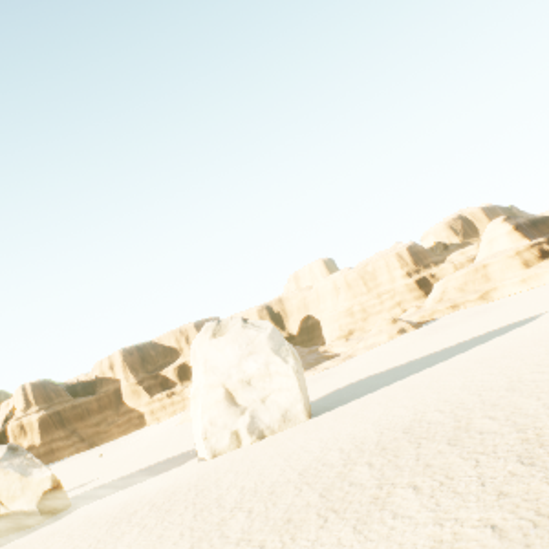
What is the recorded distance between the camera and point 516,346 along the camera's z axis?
1224 inches

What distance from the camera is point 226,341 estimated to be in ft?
113

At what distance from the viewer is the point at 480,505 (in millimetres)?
11519

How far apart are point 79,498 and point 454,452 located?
90.1 feet

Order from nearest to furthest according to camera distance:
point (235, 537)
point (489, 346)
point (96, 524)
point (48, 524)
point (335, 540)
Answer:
point (335, 540) < point (235, 537) < point (96, 524) < point (48, 524) < point (489, 346)

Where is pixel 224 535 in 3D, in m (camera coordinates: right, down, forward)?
(-1.45, 6.93, 15.38)

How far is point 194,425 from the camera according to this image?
34963 mm

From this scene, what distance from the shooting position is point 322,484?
17.2 m

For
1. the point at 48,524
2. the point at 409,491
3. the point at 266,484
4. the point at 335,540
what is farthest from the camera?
the point at 48,524

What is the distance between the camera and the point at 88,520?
25.5 m

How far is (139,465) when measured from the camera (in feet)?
137

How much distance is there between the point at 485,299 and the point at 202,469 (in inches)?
2115

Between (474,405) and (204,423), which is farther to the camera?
(204,423)

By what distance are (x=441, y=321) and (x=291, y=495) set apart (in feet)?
181

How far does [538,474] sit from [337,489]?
5482 millimetres

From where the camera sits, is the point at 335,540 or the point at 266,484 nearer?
the point at 335,540

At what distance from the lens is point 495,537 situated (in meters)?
9.97

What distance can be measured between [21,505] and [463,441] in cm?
2479

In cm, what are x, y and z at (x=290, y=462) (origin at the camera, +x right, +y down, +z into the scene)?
(36, 709, 2231)

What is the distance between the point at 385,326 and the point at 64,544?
5299 cm

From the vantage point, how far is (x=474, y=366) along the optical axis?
29489 mm

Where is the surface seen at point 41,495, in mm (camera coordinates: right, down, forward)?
(-12951, 12258, 30308)

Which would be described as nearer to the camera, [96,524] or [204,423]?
[96,524]
